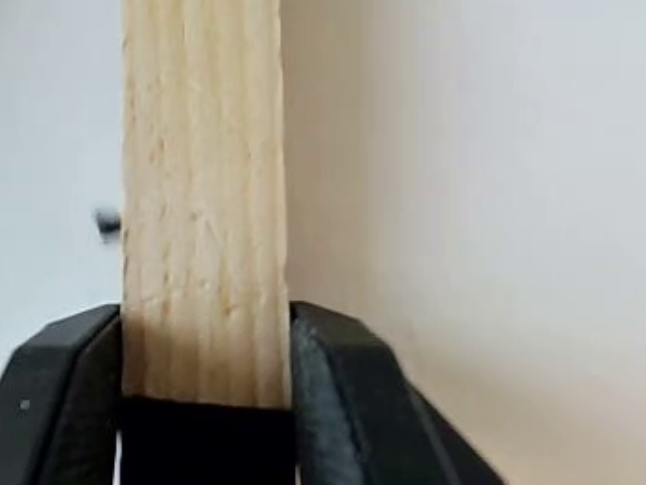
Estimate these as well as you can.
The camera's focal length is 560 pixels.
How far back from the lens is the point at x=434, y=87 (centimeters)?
12.5
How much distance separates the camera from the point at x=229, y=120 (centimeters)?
9.4
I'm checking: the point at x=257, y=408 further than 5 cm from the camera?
Yes.
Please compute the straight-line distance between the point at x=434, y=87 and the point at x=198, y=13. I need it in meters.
0.052
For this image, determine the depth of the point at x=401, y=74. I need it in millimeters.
125
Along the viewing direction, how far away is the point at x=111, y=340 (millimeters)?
79
